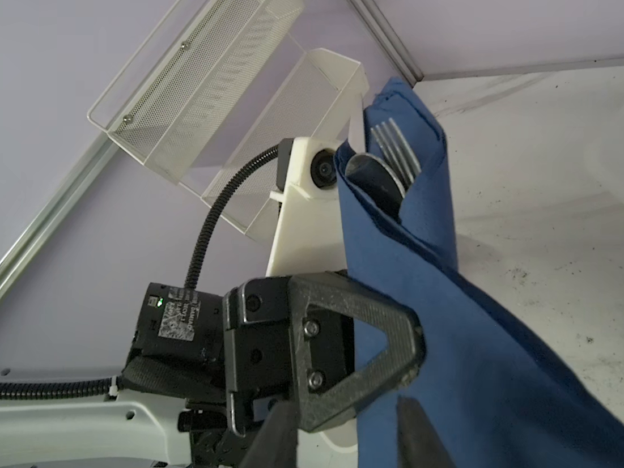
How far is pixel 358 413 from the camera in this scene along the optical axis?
0.547 feet

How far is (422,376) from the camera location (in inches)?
5.21

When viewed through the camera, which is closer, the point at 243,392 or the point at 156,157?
the point at 243,392

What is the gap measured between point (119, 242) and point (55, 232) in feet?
0.280

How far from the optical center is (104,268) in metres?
0.651

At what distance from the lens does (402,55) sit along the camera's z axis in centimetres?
79.6

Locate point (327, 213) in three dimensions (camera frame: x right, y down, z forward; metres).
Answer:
(0.009, -0.012, 0.210)

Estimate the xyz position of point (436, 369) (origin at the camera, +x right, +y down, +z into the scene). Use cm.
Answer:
(4.1, 4.1, 12.6)

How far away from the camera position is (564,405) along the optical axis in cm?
8.7

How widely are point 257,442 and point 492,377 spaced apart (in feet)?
0.210

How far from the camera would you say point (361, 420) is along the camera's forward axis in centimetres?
16.4

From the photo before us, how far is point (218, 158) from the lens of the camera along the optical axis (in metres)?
0.688

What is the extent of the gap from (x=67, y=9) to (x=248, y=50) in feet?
0.853

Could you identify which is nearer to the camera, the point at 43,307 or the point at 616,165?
the point at 616,165

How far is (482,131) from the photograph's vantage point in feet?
1.960

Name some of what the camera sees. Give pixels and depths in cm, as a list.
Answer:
- black motor housing [148, 349]: 24.0 cm
- small label [181, 322]: 24.9 cm

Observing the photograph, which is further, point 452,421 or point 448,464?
point 452,421

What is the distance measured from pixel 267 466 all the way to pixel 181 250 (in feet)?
2.170
